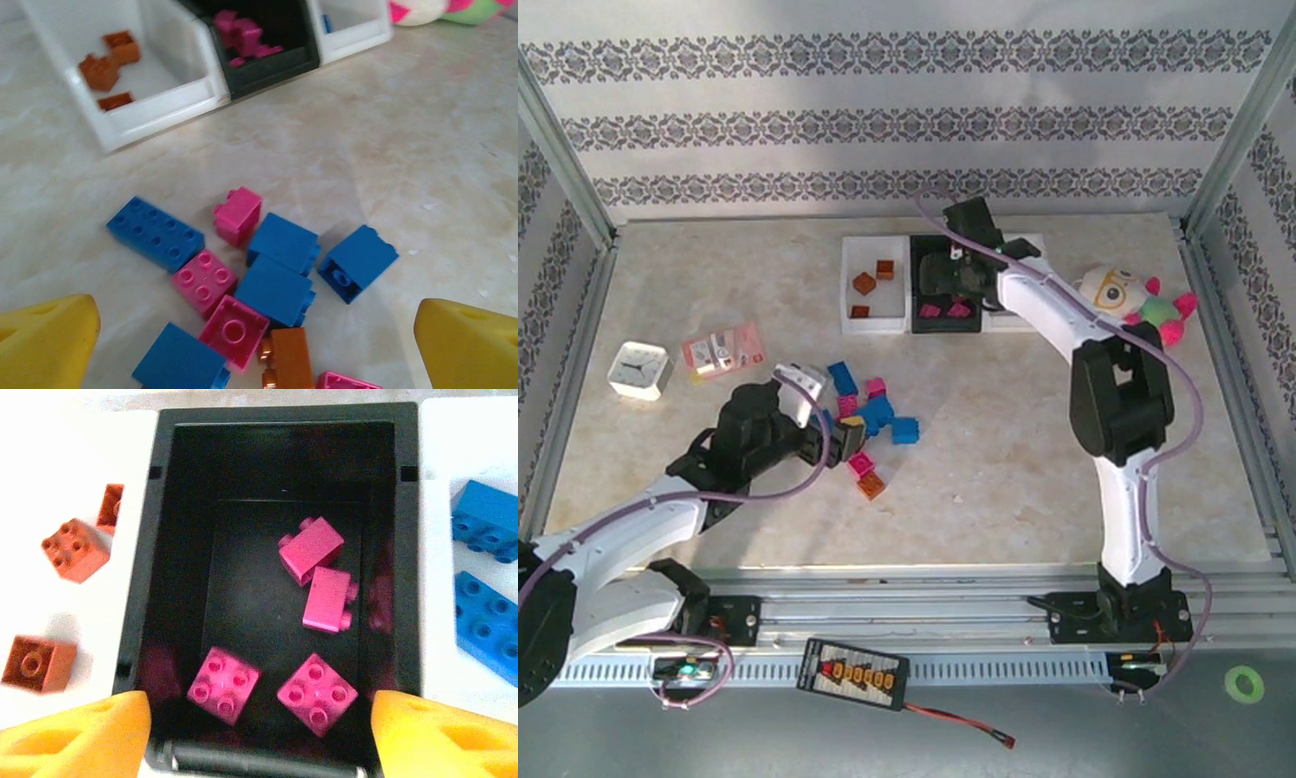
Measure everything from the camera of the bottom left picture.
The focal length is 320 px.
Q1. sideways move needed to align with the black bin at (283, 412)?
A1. 0.4 inches to the right

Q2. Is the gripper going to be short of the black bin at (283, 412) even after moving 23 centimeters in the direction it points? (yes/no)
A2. no

